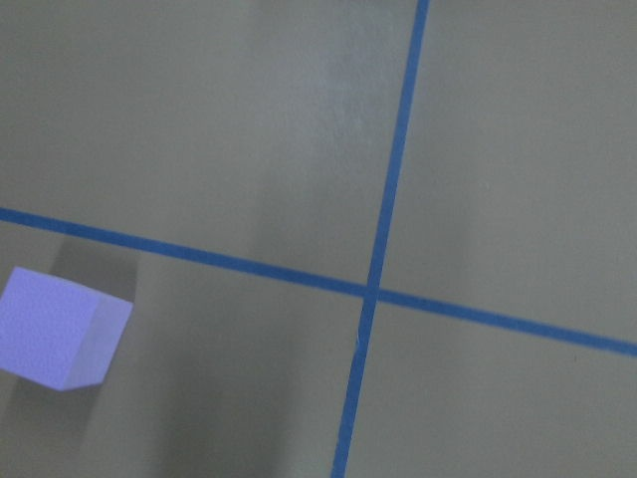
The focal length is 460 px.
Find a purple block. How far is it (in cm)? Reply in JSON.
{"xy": [61, 326], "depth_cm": 29.2}
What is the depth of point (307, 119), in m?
0.39
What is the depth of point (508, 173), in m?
0.38
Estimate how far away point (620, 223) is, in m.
0.38
